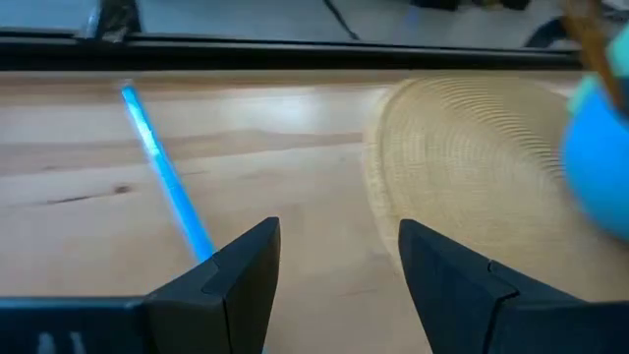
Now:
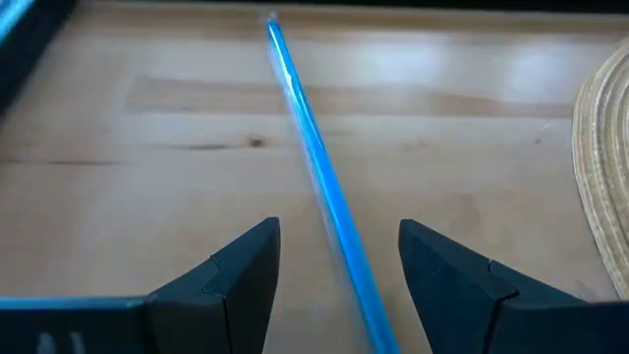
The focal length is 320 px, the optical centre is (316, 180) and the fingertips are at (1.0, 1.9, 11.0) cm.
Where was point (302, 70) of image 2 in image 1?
[157, 125]
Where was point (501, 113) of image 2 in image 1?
[316, 143]
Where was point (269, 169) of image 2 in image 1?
[134, 210]
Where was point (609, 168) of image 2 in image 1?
[383, 172]
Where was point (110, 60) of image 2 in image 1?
out of view
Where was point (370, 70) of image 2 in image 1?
[214, 120]
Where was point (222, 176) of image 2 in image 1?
[91, 221]
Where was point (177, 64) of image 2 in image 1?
[35, 128]
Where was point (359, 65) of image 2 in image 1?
[206, 117]
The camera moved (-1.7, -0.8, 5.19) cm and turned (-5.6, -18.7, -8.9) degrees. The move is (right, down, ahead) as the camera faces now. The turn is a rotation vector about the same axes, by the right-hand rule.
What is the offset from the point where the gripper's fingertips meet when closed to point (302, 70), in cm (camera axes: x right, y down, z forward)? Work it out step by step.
Match in image 1: (157, 125)
Lens distortion: small, but the parallax is too slight for a reliable depth
Estimated depth ~ 17.0 cm
Right of the camera = (x - centre x) * depth / focal length = (302 - 316) * 17.0 / 320 = -0.7 cm
Down from the camera = (y - centre y) * depth / focal length = (70 - 180) * 17.0 / 320 = -5.8 cm
From the fingertips = (right, down, depth) - fingertips = (-0.7, -5.8, 17.0) - (1.0, 1.9, 11.0) = (-1.7, -7.7, 6.0) cm
Would closing now pinch that exact spot? no
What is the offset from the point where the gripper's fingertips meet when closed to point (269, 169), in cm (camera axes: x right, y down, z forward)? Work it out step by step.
Match in image 1: (134, 210)
Lens distortion: small, but the parallax is too slight for a reliable depth
Estimated depth ~ 13.8 cm
Right of the camera = (x - centre x) * depth / focal length = (269 - 316) * 13.8 / 320 = -2.0 cm
Down from the camera = (y - centre y) * depth / focal length = (169 - 180) * 13.8 / 320 = -0.5 cm
From the fingertips = (right, down, depth) - fingertips = (-2.0, -0.5, 13.8) - (1.0, 1.9, 11.0) = (-3.0, -2.4, 2.8) cm
Would closing now pinch that exact spot? no
